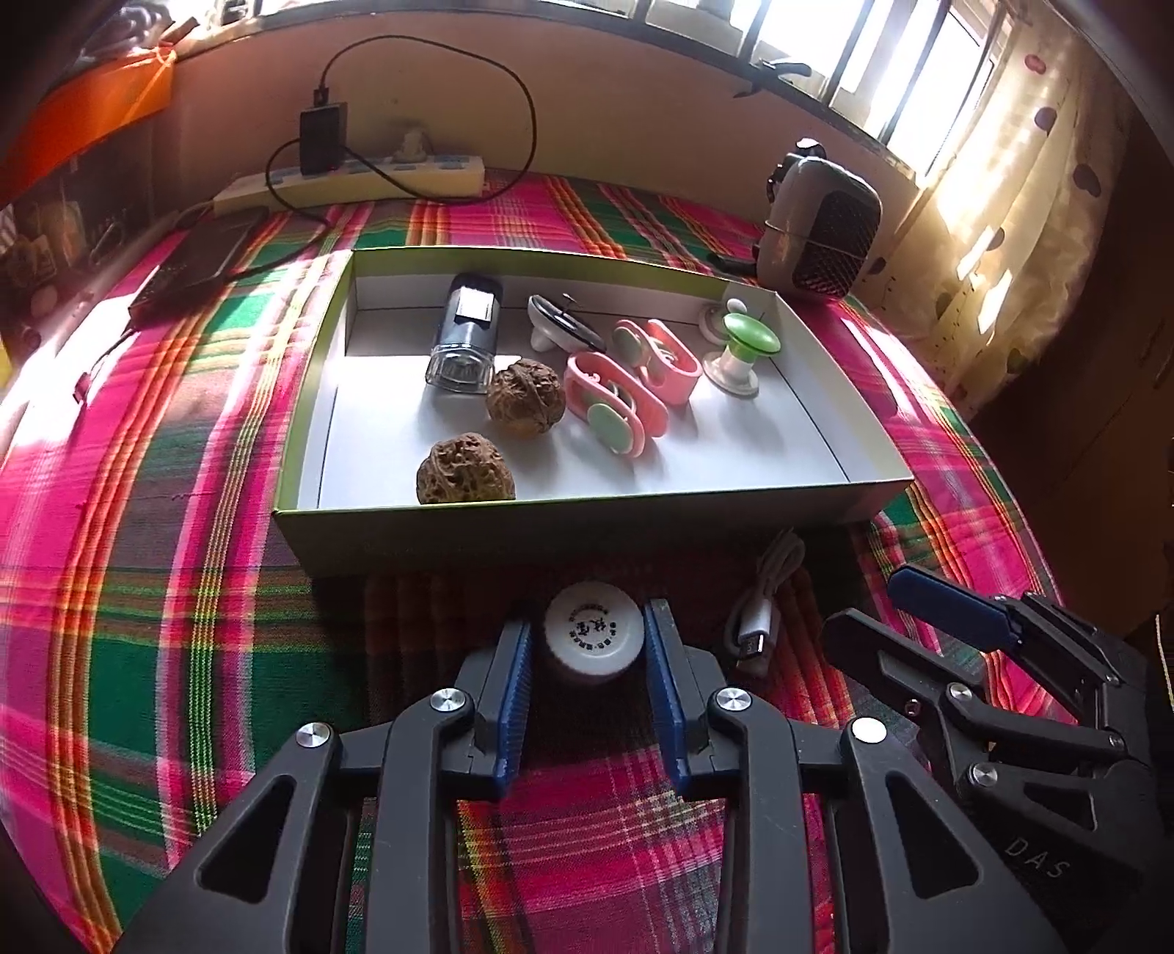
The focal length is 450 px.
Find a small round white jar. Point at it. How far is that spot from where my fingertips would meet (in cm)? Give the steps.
Where the fingertips would meet: pixel (586, 616), depth: about 13.1 cm
Small round white jar: pixel (595, 637), depth: about 11.1 cm
Ahead = object depth - fingertip depth = 11.1 - 13.1 = -2.0 cm
Right of the fingertips: about 0.2 cm
Down from the fingertips: about 0.0 cm
Distance = sqrt(ahead^2 + right^2 + down^2) = sqrt((-2.0)^2 + 0.2^2 + 0.0^2) = 2.0 cm
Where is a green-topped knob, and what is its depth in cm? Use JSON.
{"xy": [739, 353], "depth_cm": 21.1}
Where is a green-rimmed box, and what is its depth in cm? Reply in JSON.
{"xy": [587, 526], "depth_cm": 12.5}
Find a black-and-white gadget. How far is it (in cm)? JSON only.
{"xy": [559, 325], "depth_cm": 17.5}
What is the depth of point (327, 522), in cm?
9.6
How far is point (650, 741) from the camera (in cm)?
11.7
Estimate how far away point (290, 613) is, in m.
0.110
